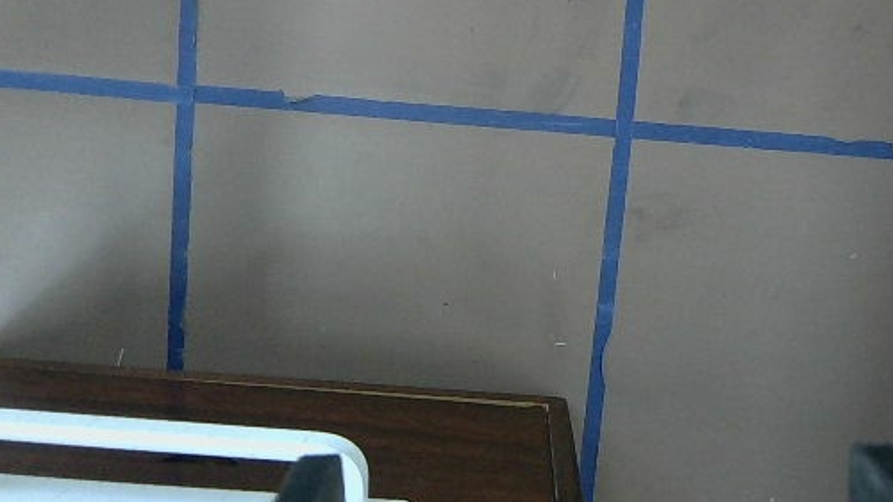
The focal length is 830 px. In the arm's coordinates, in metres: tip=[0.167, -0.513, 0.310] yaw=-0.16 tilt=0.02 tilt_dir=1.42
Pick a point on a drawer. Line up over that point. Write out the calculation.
Drawer: at (474, 467)
Where the gripper would land: (551, 227)
Error right in the image: about -0.040 m
Error up in the image: about -0.101 m
Image right, in the arm's axes = (cos(yaw), sin(yaw)) = (cos(-0.16), sin(-0.16)) = (0.987, -0.159)
Image up, in the arm's axes = (-sin(yaw), cos(yaw)) = (0.159, 0.987)
Move = error right * image right + error up * image up = -0.040 * (0.987, -0.159) + (-0.101) * (0.159, 0.987) = (-0.056, -0.093) m
New position = tip + move = (0.167, -0.513) + (-0.056, -0.093) = (0.111, -0.606) m
Length of the move = sqrt((-0.056)^2 + (-0.093)^2) = 0.109 m
Already lined up (within 0.02 m)? 0.109 >= 0.02, so no
